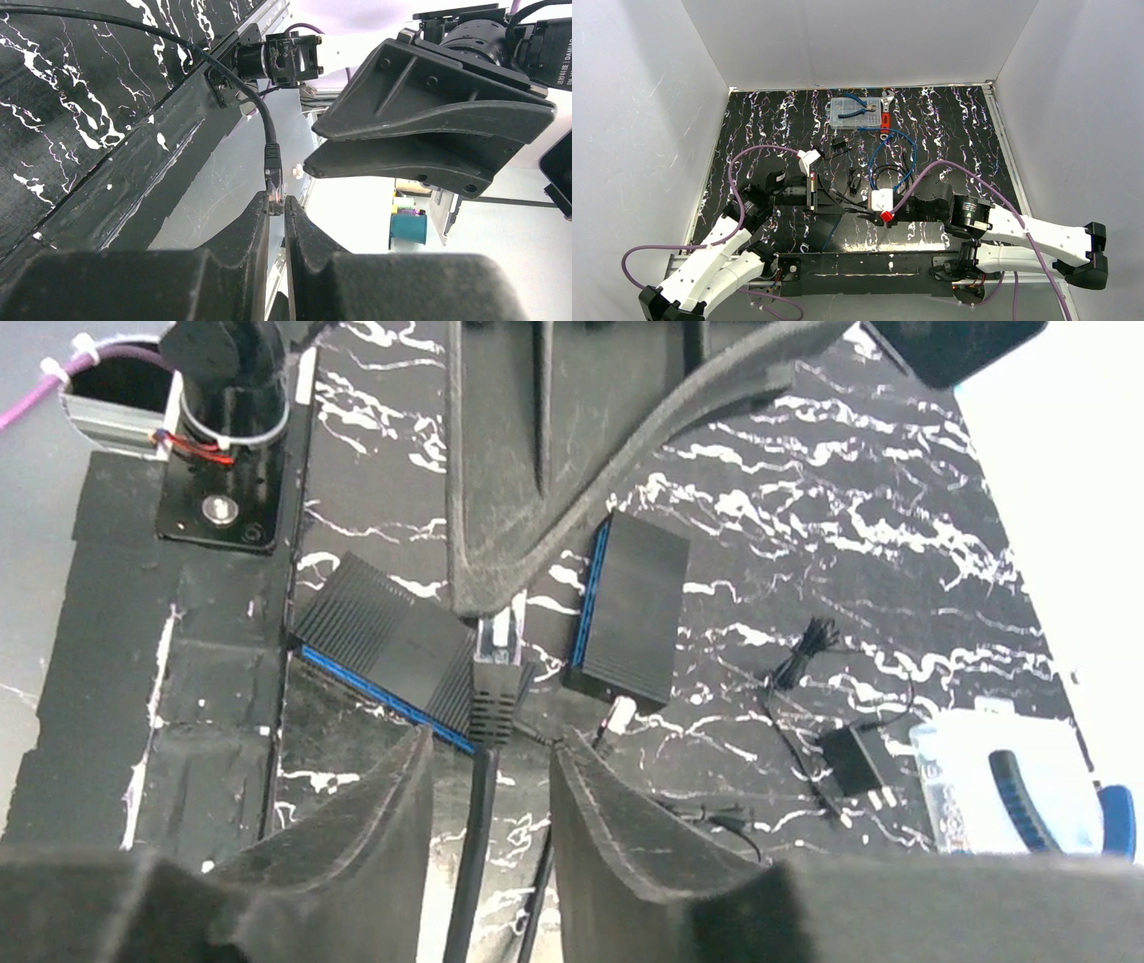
Work out how far left or right the black power adapter near (851,761) is from the claw. Use cm. Round it.
26 cm to the right.
How far is it from the fingertips to the bundled lead near (804,654)? Use cm. Round it.
~40 cm.
Would the black power adapter near (851,761) remain out ahead of the end effector after it moves 40 cm forward?
No.
